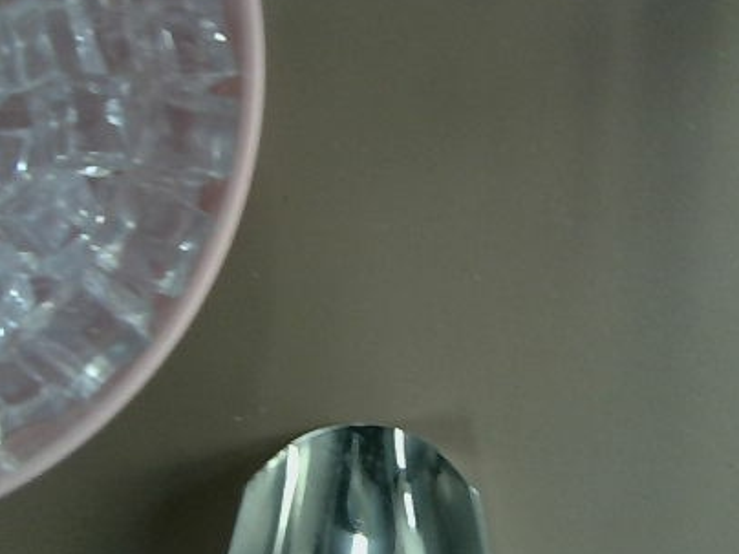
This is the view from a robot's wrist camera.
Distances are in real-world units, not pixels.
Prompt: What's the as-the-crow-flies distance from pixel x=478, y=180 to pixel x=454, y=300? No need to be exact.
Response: 0.04m.

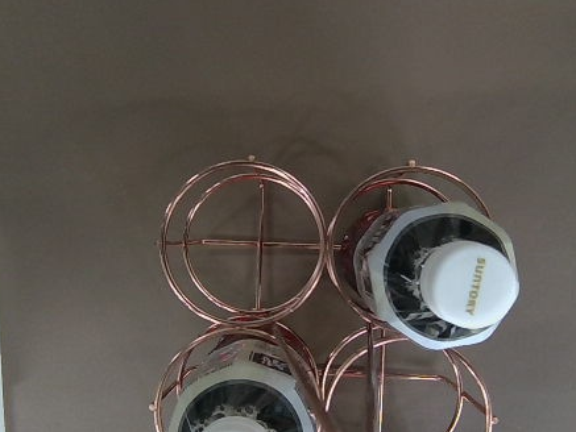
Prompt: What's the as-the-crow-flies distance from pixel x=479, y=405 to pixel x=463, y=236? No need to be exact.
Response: 0.22m.

